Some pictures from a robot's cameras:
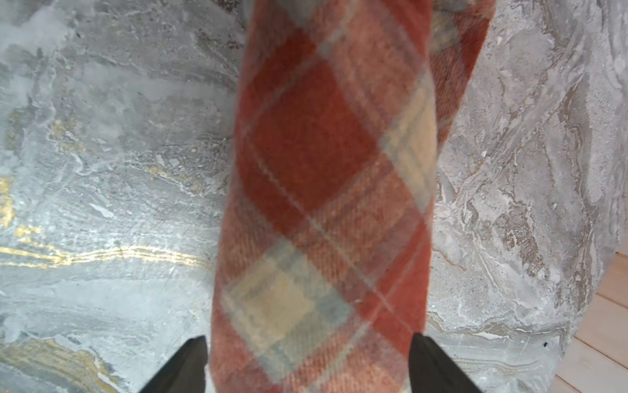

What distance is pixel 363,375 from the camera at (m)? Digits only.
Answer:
0.130
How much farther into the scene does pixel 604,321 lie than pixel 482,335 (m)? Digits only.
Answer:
0.112
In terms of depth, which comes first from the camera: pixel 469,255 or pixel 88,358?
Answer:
pixel 88,358
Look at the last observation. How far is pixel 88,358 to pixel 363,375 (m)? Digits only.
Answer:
0.156
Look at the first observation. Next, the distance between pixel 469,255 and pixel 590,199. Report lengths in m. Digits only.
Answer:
0.200
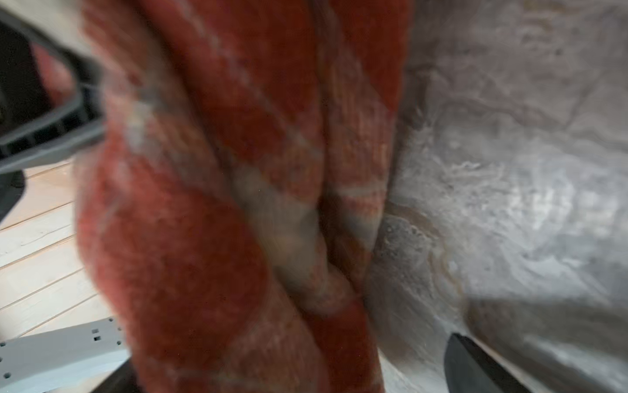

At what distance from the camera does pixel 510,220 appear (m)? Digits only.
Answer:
0.075
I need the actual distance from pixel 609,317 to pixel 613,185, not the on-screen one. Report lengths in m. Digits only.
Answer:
0.031
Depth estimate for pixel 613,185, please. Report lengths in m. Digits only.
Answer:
0.056
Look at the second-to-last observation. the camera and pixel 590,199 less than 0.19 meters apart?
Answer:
No.
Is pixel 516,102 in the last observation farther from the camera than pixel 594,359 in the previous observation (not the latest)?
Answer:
No.
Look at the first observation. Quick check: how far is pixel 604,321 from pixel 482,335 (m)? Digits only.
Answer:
0.274
